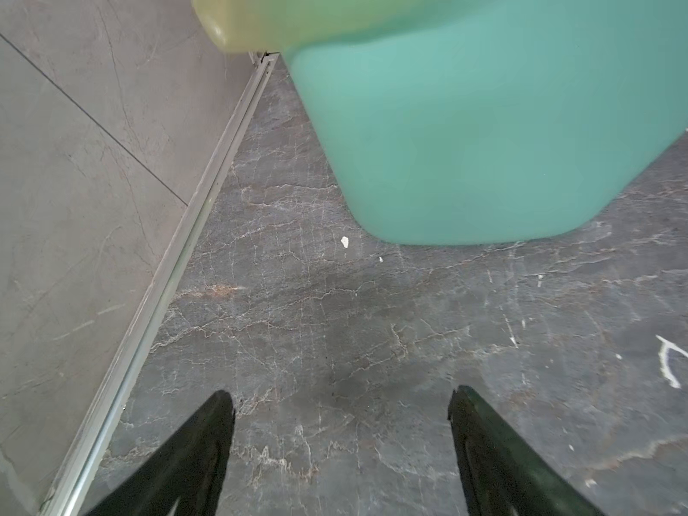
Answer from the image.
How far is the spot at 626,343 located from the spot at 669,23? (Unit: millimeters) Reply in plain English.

160 millimetres

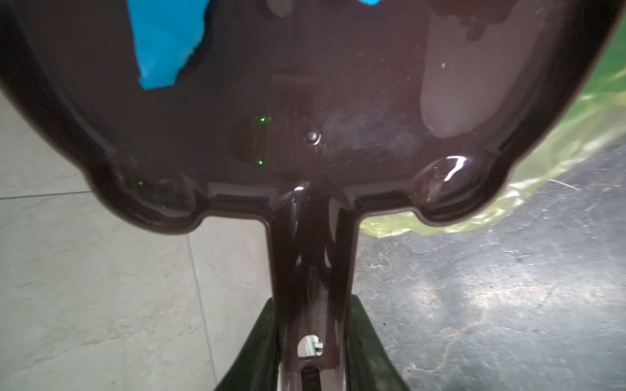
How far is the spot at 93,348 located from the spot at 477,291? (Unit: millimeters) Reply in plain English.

477 millimetres

